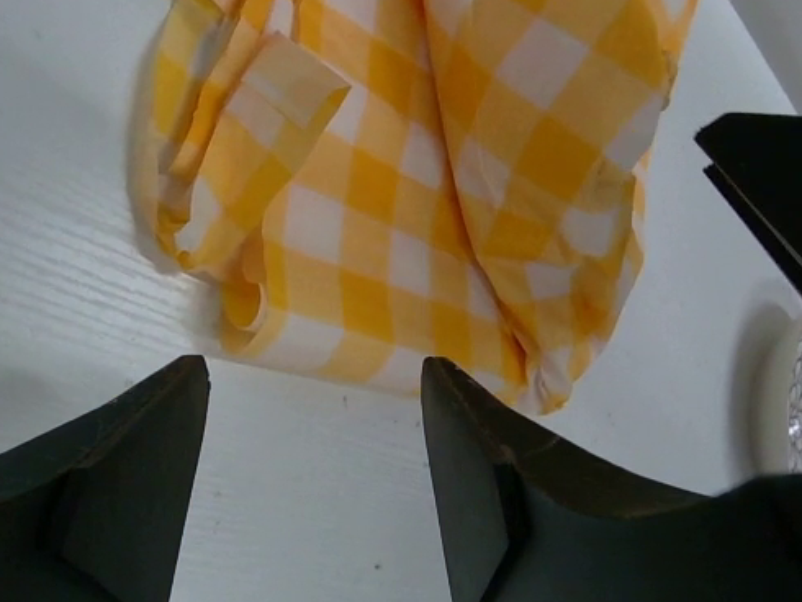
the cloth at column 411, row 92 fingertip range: 165 mm
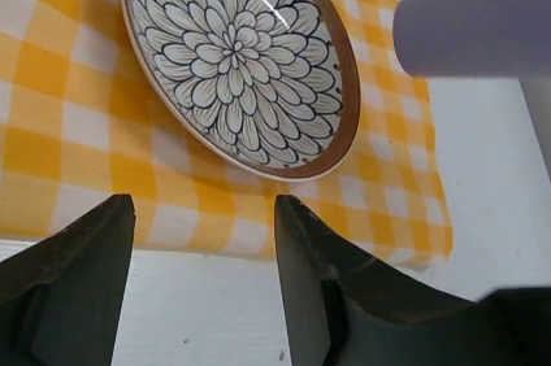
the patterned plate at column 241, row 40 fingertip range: 236 mm
